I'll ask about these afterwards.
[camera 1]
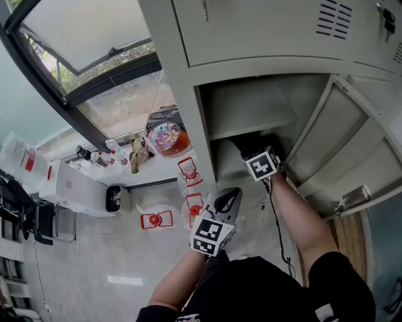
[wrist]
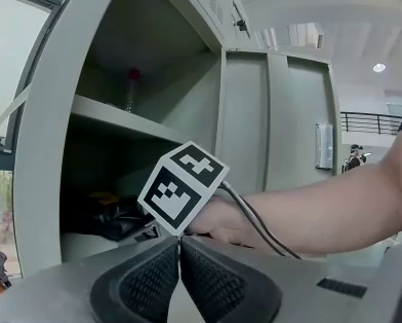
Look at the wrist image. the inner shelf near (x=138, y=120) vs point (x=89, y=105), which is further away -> The inner shelf near (x=138, y=120).
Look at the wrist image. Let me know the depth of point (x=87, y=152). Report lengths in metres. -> 0.411 metres.
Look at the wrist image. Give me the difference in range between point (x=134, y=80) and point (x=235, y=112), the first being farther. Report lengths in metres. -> 0.136 metres.
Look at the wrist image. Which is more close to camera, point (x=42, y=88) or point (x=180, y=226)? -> Point (x=42, y=88).
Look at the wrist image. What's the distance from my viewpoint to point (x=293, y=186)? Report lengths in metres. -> 0.278 metres.
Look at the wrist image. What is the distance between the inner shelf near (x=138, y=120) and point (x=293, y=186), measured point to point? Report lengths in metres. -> 0.291 metres.
